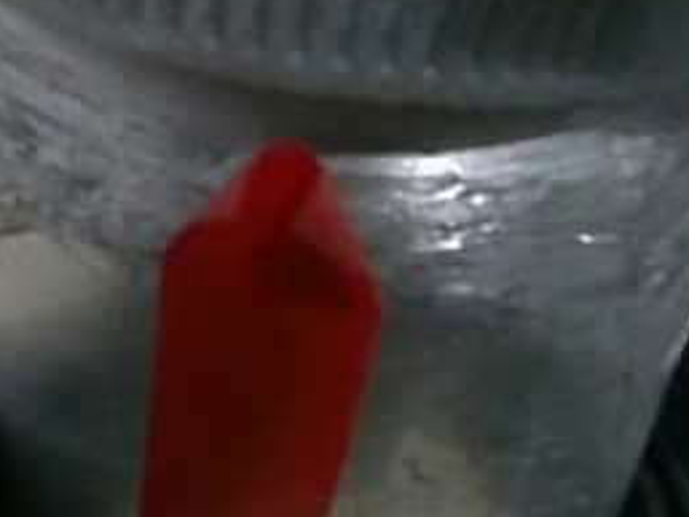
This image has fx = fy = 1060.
Seen from the camera, pixel (9, 20) lies at a depth of 0.05 metres.
The camera's distance to pixel (556, 151) comes out to 0.06 metres.
From the look of it, pixel (684, 462) is 0.07 metres from the camera.
Along the camera's viewing axis, pixel (628, 507) is 0.07 metres out.
